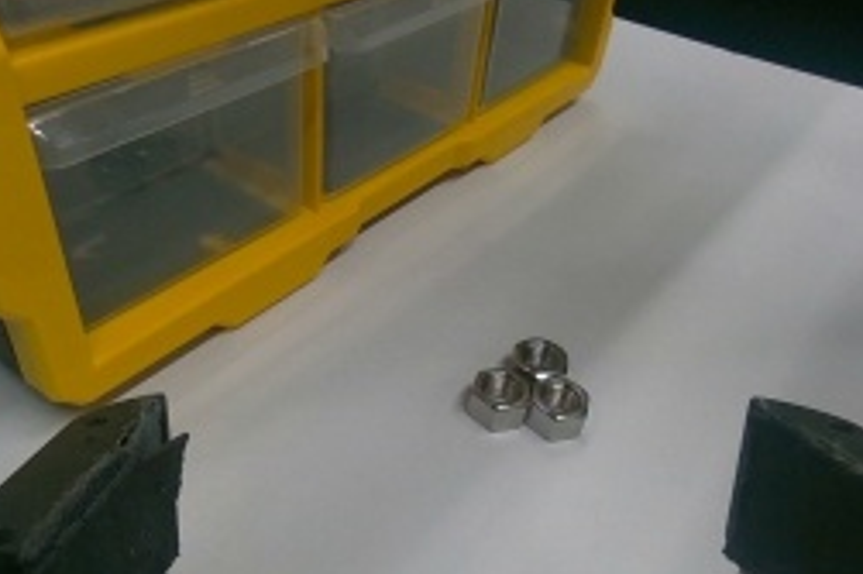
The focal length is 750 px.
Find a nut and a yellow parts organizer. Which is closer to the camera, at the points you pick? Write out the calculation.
Nut: at (496, 400), depth ~ 27.3 cm
Yellow parts organizer: at (159, 149), depth ~ 24.2 cm
Comparison: 24.2 < 27.3
Answer: yellow parts organizer
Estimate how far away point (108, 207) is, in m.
0.236
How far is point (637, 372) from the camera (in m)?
0.300
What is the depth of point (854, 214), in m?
0.401
